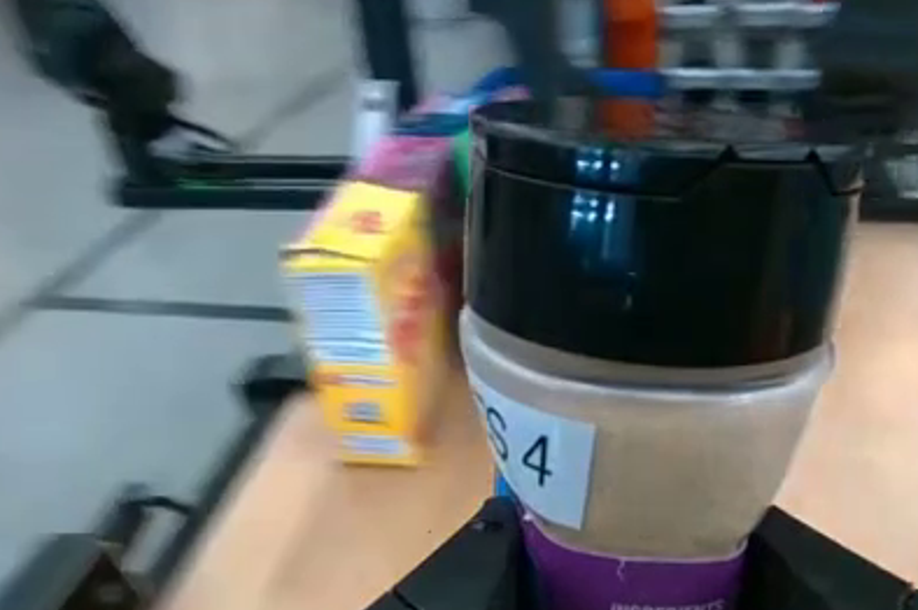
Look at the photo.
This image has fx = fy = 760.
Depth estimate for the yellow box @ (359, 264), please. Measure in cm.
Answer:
Approximately 31.8 centimetres
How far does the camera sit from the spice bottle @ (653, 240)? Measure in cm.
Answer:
Approximately 6.8 centimetres
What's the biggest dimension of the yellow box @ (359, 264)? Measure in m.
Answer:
Approximately 0.142 metres
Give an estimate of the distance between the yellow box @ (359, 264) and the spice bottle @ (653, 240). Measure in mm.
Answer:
Approximately 269 millimetres
